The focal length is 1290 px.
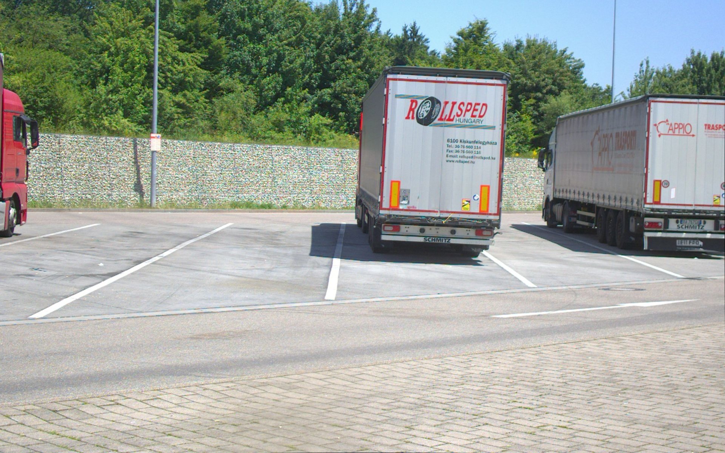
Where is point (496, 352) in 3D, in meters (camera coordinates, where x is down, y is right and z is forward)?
(1.24, 1.30, 12.36)

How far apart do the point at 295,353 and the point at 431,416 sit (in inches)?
164

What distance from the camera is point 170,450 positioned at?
7.04m

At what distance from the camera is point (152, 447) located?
7098mm

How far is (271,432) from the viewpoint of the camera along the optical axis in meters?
7.61

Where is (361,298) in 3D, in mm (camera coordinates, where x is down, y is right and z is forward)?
(1136, 23, 19426)

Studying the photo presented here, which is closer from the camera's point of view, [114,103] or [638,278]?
[638,278]

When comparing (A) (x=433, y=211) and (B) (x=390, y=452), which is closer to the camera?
(B) (x=390, y=452)

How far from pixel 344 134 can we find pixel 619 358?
47522mm

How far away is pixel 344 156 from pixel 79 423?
48232 millimetres

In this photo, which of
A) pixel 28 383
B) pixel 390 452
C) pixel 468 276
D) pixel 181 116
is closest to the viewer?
pixel 390 452

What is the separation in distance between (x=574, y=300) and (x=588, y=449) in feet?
39.8

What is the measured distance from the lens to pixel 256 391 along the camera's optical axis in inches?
348

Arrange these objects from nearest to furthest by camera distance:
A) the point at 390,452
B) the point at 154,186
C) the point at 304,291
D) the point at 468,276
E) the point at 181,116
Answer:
the point at 390,452 < the point at 304,291 < the point at 468,276 < the point at 154,186 < the point at 181,116

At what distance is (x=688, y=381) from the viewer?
10.1m

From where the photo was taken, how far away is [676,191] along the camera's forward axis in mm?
31932

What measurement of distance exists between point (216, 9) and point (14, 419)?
50644mm

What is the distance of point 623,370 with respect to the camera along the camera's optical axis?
10.5 meters

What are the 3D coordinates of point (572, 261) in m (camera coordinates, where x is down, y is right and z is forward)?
(0.88, 4.79, 29.21)

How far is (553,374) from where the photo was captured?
33.6ft

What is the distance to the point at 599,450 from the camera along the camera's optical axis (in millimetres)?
7387

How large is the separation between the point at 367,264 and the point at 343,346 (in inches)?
512

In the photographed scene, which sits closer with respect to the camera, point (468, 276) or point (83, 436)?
point (83, 436)
